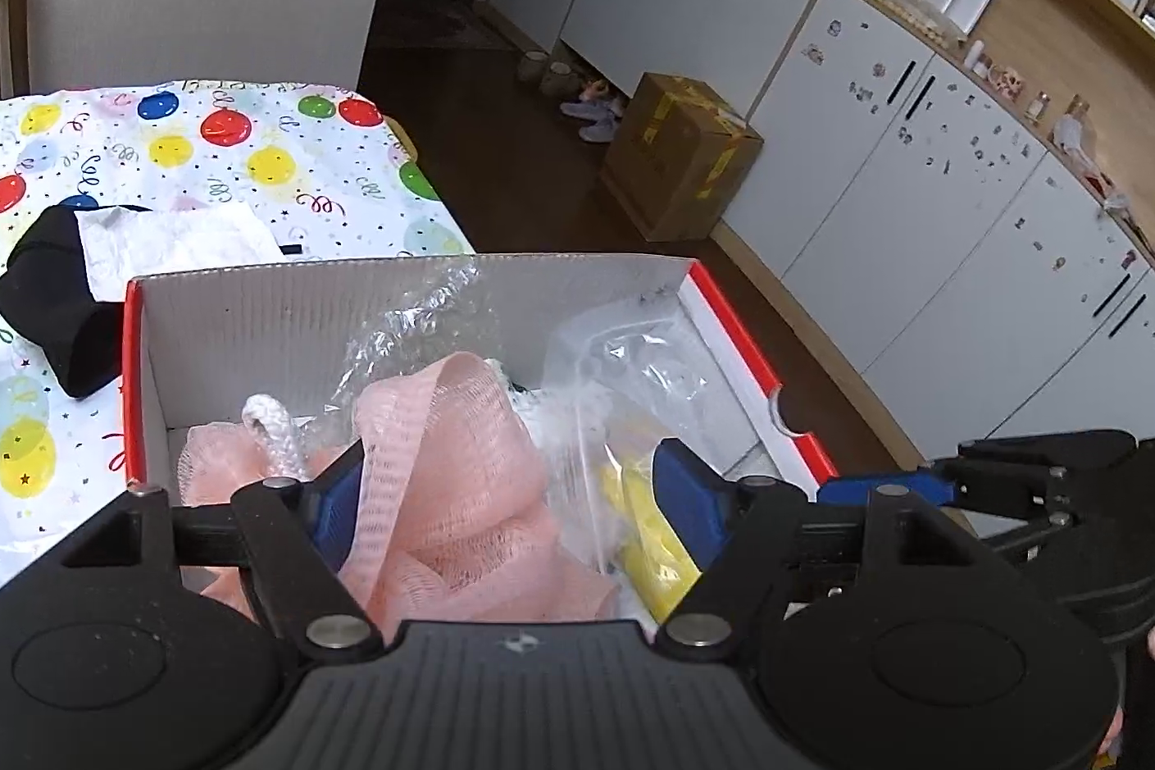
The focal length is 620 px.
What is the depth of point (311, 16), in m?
1.15
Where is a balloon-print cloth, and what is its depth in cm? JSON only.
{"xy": [198, 168], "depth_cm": 41.1}
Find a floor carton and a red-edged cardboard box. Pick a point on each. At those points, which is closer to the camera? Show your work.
Floor carton: pixel (681, 159), depth ≈ 175.4 cm
Red-edged cardboard box: pixel (394, 298), depth ≈ 27.0 cm
Depths: 27.0 < 175.4
Answer: red-edged cardboard box
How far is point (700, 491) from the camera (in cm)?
10.9
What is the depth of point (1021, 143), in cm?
114.6
